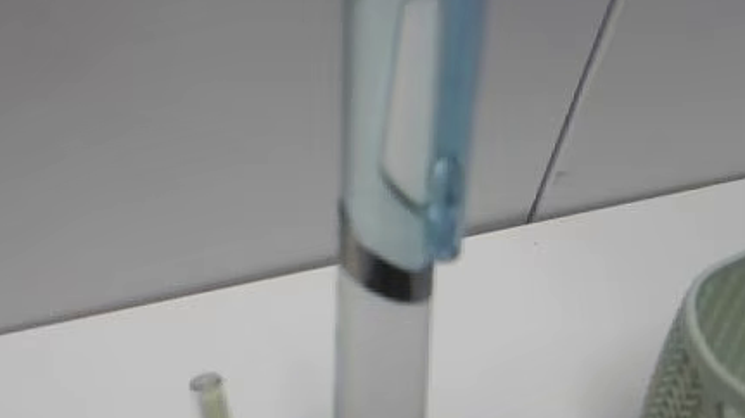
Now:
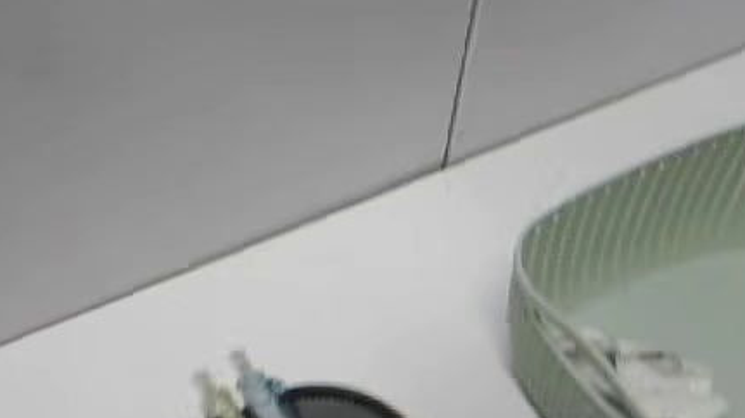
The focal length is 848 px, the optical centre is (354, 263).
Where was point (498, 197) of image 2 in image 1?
[602, 270]
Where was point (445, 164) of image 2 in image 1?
[531, 218]
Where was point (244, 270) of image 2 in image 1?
[250, 311]
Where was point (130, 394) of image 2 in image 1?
out of view
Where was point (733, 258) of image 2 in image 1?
out of view
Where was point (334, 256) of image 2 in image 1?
hidden
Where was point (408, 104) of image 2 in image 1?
[505, 120]
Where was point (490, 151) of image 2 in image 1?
[589, 214]
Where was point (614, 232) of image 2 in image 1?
out of view
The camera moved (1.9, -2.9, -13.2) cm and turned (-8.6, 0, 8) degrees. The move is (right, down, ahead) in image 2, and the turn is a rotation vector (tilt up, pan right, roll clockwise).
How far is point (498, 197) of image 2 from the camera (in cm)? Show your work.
In image 1: (602, 270)
Lens distortion: small
Corrected for the turn = (602, 270) rotated by (8.6, 0, -8) degrees = (595, 107)
Shift in x = 595 - 498 = 97 px
Pixels from centre = 595 - 354 = 241 px
Depth = (focal length * move right - pixels from centre * move ahead) / shift = (848 * 1.9 - 241 * (-13.2)) / 97 = (1611.2 - (-3181.2)) / 97 = 4792.4 / 97 = 49.4 cm
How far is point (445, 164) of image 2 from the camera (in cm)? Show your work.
In image 1: (531, 218)
Lens distortion: small
Corrected for the turn = (531, 218) rotated by (8.6, 0, -8) degrees = (518, 64)
Shift in y = 64 - 164 = -100 px
Pixels from centre = 64 - 263 = -199 px
Depth = (focal length * move down - pixels from centre * move ahead) / shift = (848 * (-2.9) - (-199) * (-13.2)) / (-100) = (-2459.2 - 2626.8) / (-100) = -5086 / (-100) = 50.9 cm
